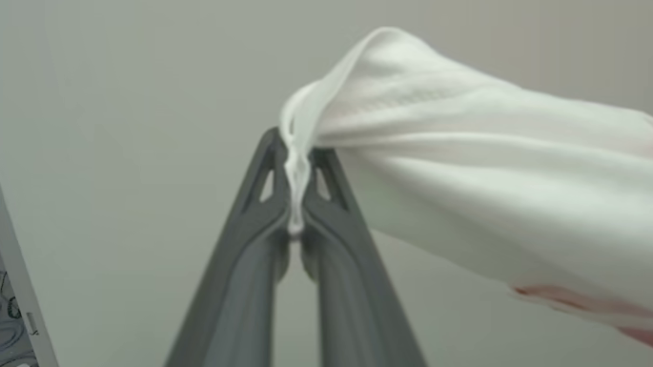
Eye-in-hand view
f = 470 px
<question>When you look at this photo, can you tell me which of the two, the surface at (117, 11) or the surface at (150, 283), is positioned farther away from the camera that took it?
(a) the surface at (117, 11)
(b) the surface at (150, 283)</question>
<answer>(b) the surface at (150, 283)</answer>
<question>When you look at this photo, can you tell me which of the two, the surface at (136, 129) or the surface at (512, 304), is positioned farther away from the camera that took it?
(a) the surface at (136, 129)
(b) the surface at (512, 304)</question>
<answer>(b) the surface at (512, 304)</answer>
<question>When you look at this photo, can you tell me which of the two, the surface at (87, 21) or the surface at (96, 209), is positioned farther away from the camera that took it?
(a) the surface at (96, 209)
(b) the surface at (87, 21)</question>
<answer>(a) the surface at (96, 209)</answer>
